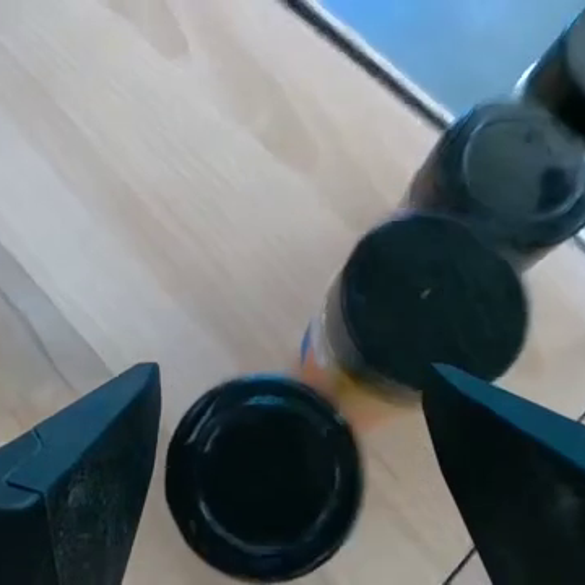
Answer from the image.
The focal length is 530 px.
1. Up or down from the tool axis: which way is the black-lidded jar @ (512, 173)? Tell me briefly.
The gripper should go up.
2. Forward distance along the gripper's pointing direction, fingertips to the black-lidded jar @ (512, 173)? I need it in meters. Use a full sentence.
The axial distance from the jaws to the black-lidded jar @ (512, 173) is 0.044 meters.
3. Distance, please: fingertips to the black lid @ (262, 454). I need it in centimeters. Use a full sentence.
The Euclidean distance from the gripper fingertips to the black lid @ (262, 454) is 1.8 centimeters.
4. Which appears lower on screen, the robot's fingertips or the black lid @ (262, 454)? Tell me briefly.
The black lid @ (262, 454) is lower in the frame.
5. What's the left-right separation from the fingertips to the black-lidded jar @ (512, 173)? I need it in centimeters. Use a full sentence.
The off-center distance of the black-lidded jar @ (512, 173) from the gripper centerline is 5.9 centimeters to the right.
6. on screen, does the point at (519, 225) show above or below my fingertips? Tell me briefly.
The point at (519, 225) appears above the fingertips in the image.
